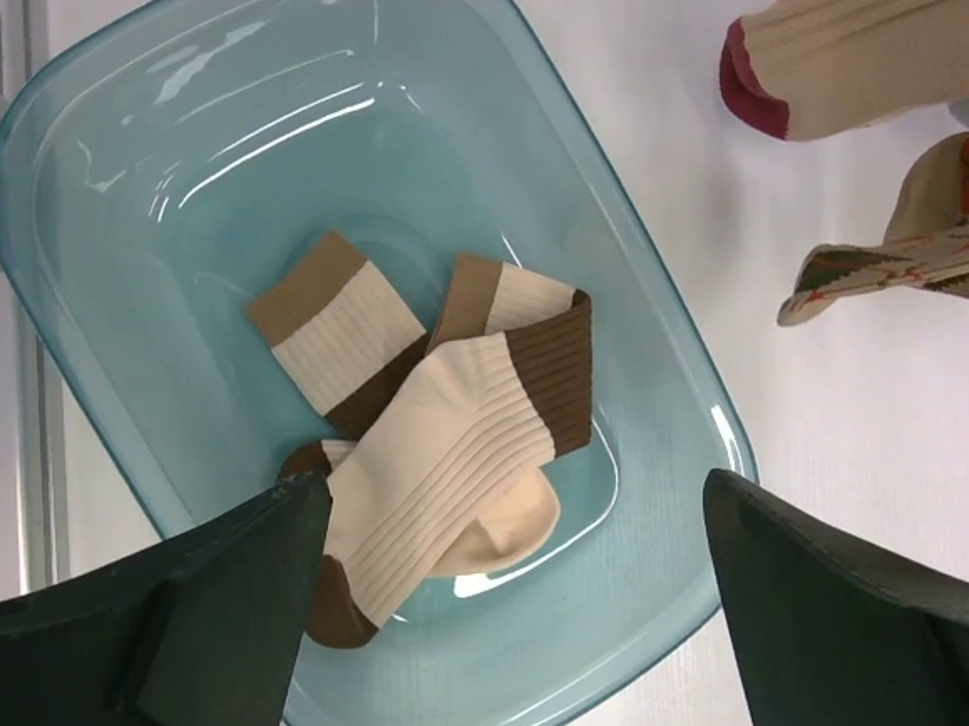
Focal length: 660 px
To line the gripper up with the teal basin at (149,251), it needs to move 19.1 cm left.
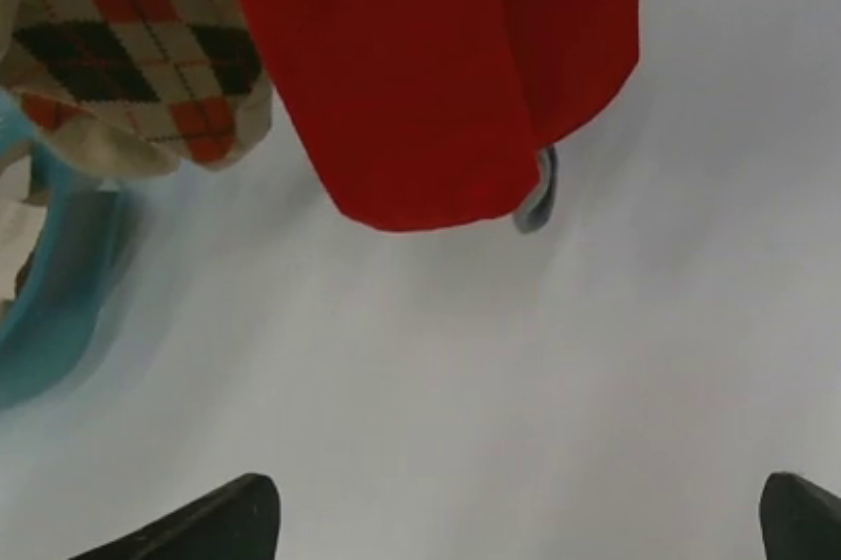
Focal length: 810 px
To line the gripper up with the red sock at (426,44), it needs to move 3.1 cm left.
